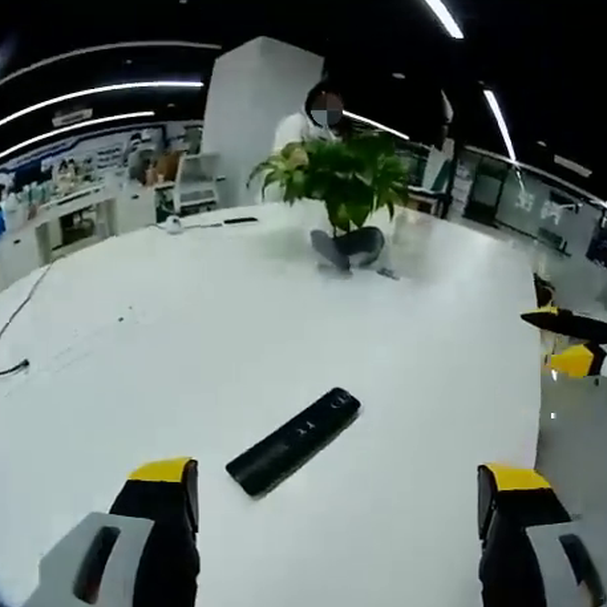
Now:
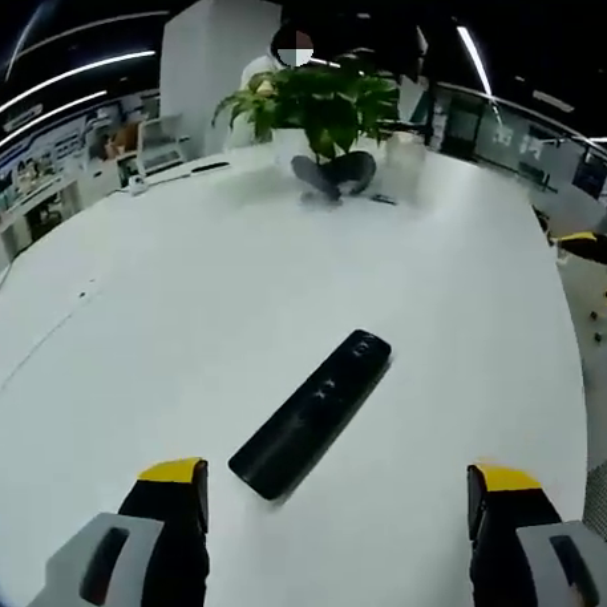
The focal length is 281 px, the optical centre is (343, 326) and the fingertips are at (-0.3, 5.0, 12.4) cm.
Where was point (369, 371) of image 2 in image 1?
[341, 419]
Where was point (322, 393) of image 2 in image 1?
[302, 430]
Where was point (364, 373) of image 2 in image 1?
[336, 420]
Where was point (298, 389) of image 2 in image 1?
[284, 425]
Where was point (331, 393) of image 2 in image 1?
[309, 431]
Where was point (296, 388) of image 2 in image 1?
[285, 424]
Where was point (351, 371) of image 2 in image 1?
[326, 417]
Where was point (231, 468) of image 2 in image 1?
[228, 469]
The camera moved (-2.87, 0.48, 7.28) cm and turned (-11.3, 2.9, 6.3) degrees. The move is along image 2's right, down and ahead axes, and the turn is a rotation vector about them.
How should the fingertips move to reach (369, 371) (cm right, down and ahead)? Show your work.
Match in image 1: (341, 419)
Lens distortion: small
Without the rotation = (341, 419) rotated by (11.3, -2.9, -6.3) degrees = (334, 361)
Parallax in x = 334 - 369 = -35 px
Pixels from centre = 334 - 343 = -9 px
Depth = (focal length · move right - pixels from centre · move ahead) / parallax = (281 · (-2.87) - (-9) · 7.28) / (-35) = (-806.47 - (-65.52)) / (-35) = -740.95 / (-35) = 21.2 cm
Right of the camera = (x - centre x) · depth / focal length = (369 - 343) · 21.2 / 281 = 2.0 cm
Down from the camera = (y - centre y) · depth / focal length = (371 - 326) · 21.2 / 281 = 3.4 cm
From the fingertips = (right, down, depth) - fingertips = (2.0, 3.4, 21.2) - (-0.3, 5.0, 12.4) = (2.3, -1.6, 8.8) cm
Between the fingers? no
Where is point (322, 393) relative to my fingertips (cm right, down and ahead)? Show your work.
Match in image 1: (302, 430)
Lens distortion: small
Without the rotation = (302, 430) rotated by (11.3, -2.9, -6.3) degrees = (298, 376)
Parallax in x = 298 - 322 = -24 px
Pixels from centre = 298 - 343 = -45 px
Depth = (focal length · move right - pixels from centre · move ahead) / parallax = (281 · (-2.87) - (-45) · 7.28) / (-24) = (-806.47 - (-327.6)) / (-24) = -478.87 / (-24) = 20.0 cm
Right of the camera ≈ -1.5 cm
Down from the camera ≈ 4.9 cm
From the fingertips = (right, down, depth) - fingertips = (-1.5, 4.9, 20.0) - (-0.3, 5.0, 12.4) = (-1.2, -0.1, 7.6) cm
Between the fingers? no
